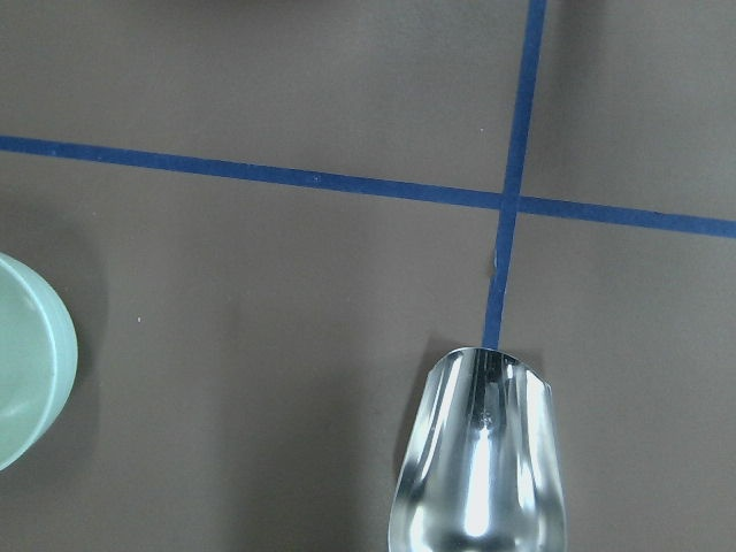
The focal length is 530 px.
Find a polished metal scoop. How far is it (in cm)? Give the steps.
Pixel: (478, 489)
Opposite edges: (407, 449), (556, 449)
Apparent size = 556 - 407 = 149 px
Real size ≈ 8.6 cm
Depth = focal length * real size / apparent size = 530 * 8.6 / 149 = 30.6 cm
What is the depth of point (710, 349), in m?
0.32
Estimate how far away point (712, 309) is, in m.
0.31
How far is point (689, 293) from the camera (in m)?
0.32
